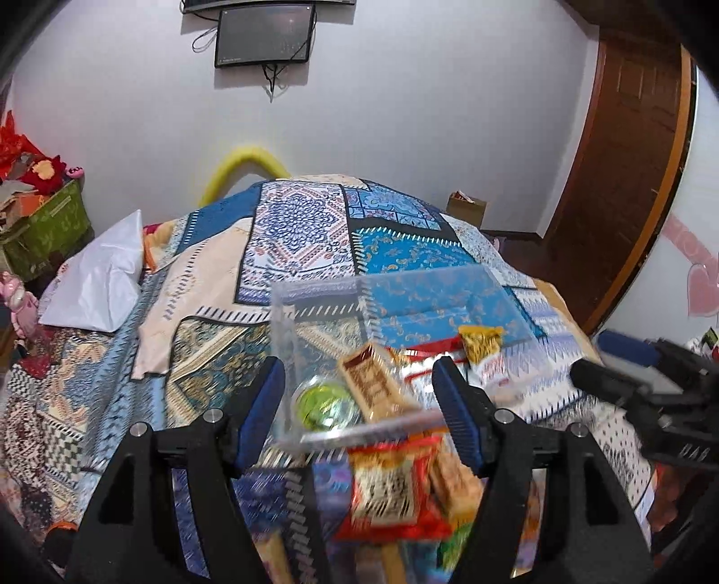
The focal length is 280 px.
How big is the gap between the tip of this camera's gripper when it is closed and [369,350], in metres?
0.10

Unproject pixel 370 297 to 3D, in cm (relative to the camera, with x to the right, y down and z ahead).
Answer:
(1.3, 0.9, 33.7)

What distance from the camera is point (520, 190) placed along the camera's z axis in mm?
1589

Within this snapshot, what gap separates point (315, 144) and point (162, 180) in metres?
0.77

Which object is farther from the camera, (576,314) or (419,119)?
(576,314)

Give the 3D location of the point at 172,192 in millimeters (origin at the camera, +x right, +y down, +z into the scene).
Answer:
(-920, -477, 1064)

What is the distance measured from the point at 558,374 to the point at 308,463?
320mm

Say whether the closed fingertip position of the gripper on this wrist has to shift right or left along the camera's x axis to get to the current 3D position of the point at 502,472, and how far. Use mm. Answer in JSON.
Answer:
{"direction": "right", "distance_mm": 35}

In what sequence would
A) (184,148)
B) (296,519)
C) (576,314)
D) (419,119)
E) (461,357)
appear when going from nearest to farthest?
1. (296,519)
2. (461,357)
3. (184,148)
4. (419,119)
5. (576,314)

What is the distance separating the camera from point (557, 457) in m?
0.05

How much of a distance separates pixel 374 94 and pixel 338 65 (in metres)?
0.22

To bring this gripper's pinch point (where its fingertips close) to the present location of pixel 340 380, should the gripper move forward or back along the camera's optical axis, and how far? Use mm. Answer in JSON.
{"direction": "forward", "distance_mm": 102}

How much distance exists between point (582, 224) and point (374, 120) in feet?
5.18

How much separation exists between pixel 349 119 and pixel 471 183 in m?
0.83

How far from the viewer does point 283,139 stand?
42.74 inches

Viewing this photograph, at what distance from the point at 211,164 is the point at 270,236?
3.236 ft

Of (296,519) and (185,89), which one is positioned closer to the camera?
(296,519)

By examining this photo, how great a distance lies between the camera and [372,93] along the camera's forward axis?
1.03m

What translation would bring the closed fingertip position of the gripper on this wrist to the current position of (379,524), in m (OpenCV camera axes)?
(0.014, 0.127, 0.009)

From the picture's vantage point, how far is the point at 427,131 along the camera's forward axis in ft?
3.97

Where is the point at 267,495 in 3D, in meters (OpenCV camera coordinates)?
(-0.080, 0.177, 0.180)

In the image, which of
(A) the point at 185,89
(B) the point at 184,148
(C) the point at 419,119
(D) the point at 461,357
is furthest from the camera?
(C) the point at 419,119

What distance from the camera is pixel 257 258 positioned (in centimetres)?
37.6

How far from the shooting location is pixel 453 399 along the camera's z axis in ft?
0.28

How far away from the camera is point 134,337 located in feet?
0.98

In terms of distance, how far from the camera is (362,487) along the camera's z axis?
0.18m

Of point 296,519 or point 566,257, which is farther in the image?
point 566,257
